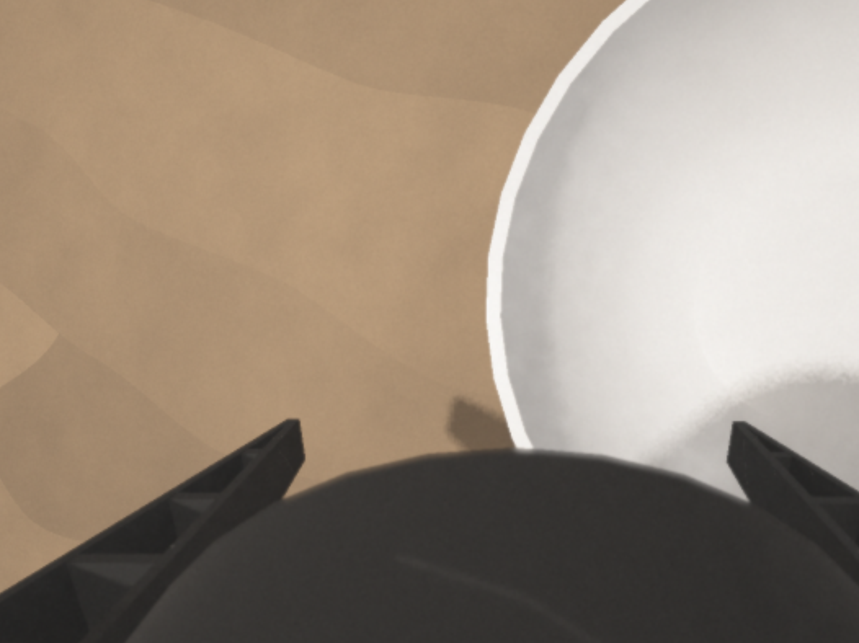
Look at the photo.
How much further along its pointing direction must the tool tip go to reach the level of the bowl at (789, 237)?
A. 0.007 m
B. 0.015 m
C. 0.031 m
C
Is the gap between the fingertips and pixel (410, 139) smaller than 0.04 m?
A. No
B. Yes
A
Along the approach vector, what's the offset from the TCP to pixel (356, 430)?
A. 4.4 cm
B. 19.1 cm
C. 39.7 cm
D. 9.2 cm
A
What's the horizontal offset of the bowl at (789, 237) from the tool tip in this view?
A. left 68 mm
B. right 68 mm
B
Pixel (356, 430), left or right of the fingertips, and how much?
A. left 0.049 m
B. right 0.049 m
A
